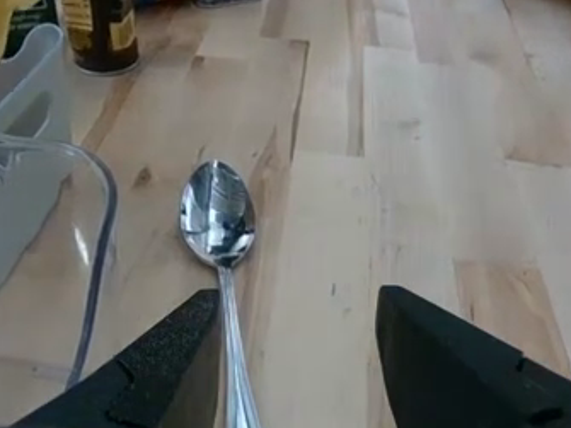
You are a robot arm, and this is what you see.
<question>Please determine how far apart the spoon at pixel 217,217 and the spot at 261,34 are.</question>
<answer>24.4 cm</answer>
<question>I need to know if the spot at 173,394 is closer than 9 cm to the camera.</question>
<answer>yep</answer>
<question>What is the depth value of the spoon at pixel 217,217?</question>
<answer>27.1 cm</answer>
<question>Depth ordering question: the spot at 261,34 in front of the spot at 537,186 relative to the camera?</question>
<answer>nope</answer>
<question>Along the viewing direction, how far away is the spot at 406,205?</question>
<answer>31.2 cm</answer>
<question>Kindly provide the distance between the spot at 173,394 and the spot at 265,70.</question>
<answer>37.3 cm</answer>
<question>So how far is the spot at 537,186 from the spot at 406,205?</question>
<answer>8.4 cm</answer>
